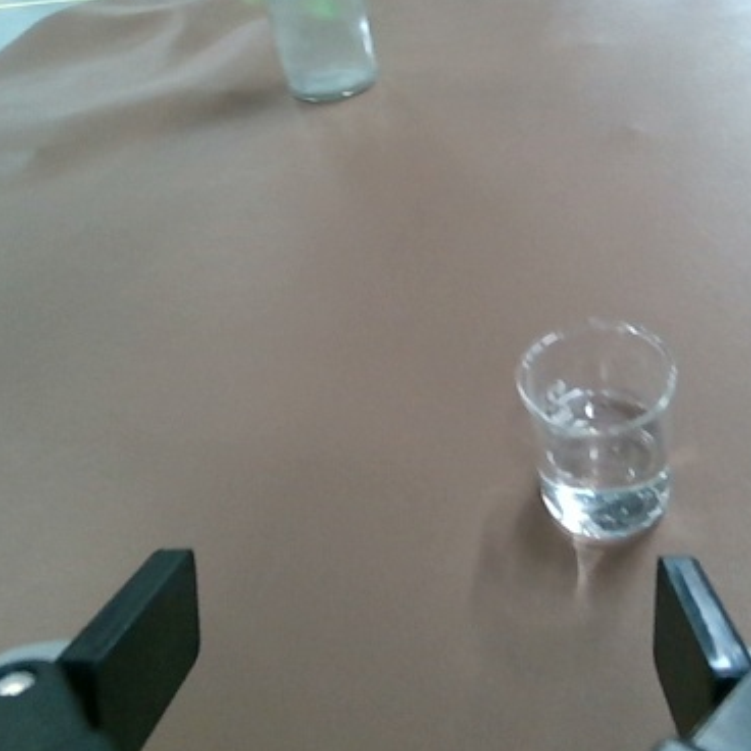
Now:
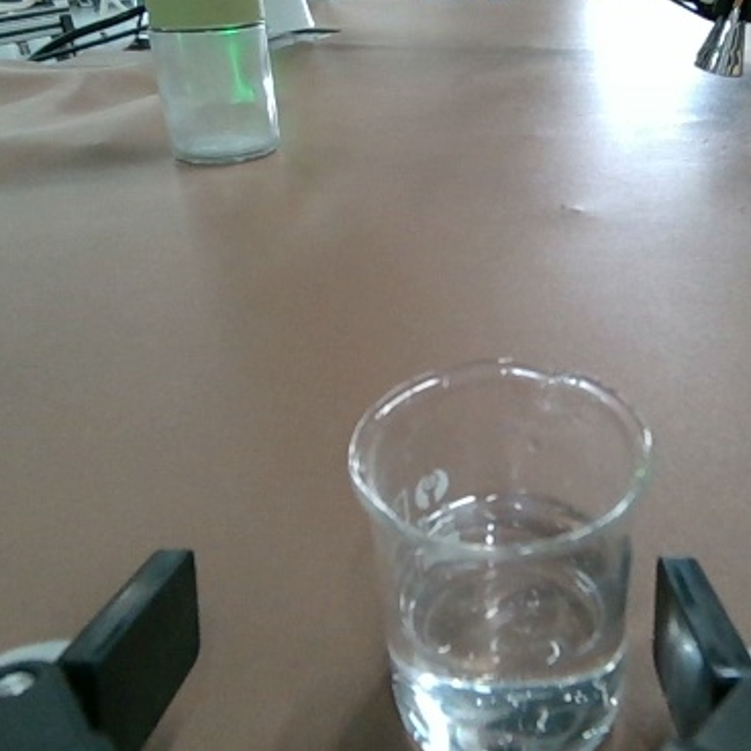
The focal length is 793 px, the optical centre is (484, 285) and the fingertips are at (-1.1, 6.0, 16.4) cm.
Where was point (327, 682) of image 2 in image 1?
[503, 497]
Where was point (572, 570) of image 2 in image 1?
[638, 431]
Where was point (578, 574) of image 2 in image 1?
[642, 432]
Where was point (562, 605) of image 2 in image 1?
[633, 449]
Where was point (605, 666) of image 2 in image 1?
[659, 475]
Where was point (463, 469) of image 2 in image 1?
[573, 377]
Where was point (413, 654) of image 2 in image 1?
[553, 472]
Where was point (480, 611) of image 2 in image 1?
[587, 455]
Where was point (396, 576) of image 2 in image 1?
[541, 436]
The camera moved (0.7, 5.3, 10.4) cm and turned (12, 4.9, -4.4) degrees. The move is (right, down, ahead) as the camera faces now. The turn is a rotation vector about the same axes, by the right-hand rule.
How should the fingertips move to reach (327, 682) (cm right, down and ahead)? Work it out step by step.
Match in image 1: (503, 497)
Lens distortion: small
Corrected for the turn = (503, 497) rotated by (-12, -4.9, 4.4) degrees = (409, 687)
Disparity in x = 409 - 327 = 82 px
Pixels from centre = 409 - 484 = -75 px
Depth = (focal length * move right - pixels from centre * move ahead) / disparity = (793 * 0.7 - (-75) * 10.4) / 82 = (555.1 - (-780)) / 82 = 1335.1 / 82 = 16.3 cm
Right of the camera: about -3.3 cm
Down from the camera: about 8.3 cm
Offset = (right, down, depth) - fingertips = (-3.3, 8.3, 16.3) - (-1.1, 6.0, 16.4) = (-2.2, 2.3, -0.1) cm
Would closing now pinch that exact spot? no
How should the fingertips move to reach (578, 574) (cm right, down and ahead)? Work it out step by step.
Match in image 1: (642, 432)
Lens distortion: small
Corrected for the turn = (642, 432) rotated by (-12, -4.9, 4.4) degrees = (561, 620)
Disparity in y = 620 - 574 = 46 px
Pixels from centre = 620 - 285 = 335 px
Depth = (focal length * move down - pixels from centre * move ahead) / disparity = (793 * 5.3 - 335 * 10.4) / 46 = (4202.9 - 3484) / 46 = 718.9 / 46 = 15.6 cm
Right of the camera = (x - centre x) * depth / focal length = (578 - 484) * 15.6 / 793 = 1.8 cm
Down from the camera = (y - centre y) * depth / focal length = (574 - 285) * 15.6 / 793 = 5.7 cm
Offset = (right, down, depth) - fingertips = (1.8, 5.7, 15.6) - (-1.1, 6.0, 16.4) = (2.9, -0.3, -0.8) cm
Would closing now pinch that exact spot? maybe
